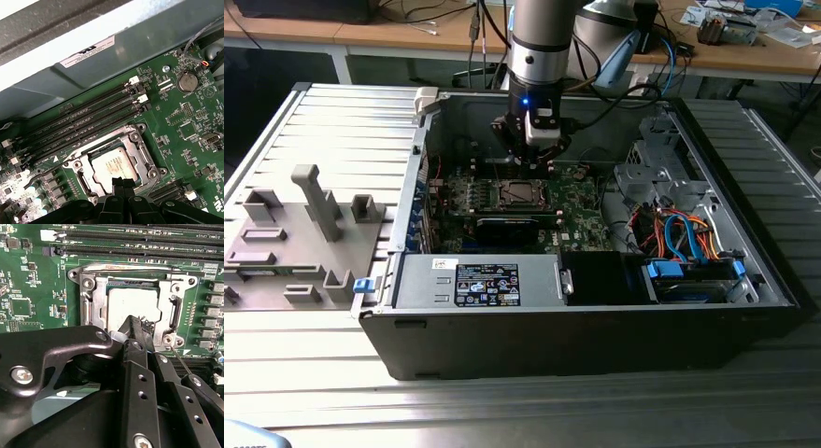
Prompt: Quick one: depth of the spot at pixel 192,226, in meters? Number only.
Response: 0.172

Prompt: Using depth, how far is the silvery cpu cover at pixel 93,300 from the spot at pixel 192,226, in meters? Number only.
Response: 0.092

Prompt: Which of these two is further from the camera: the spot at pixel 59,348, the spot at pixel 19,294?
Response: spot at pixel 19,294

Prompt: Looking at this photo, what's the depth of the silvery cpu cover at pixel 93,300, in meters? Number only.
Response: 0.192

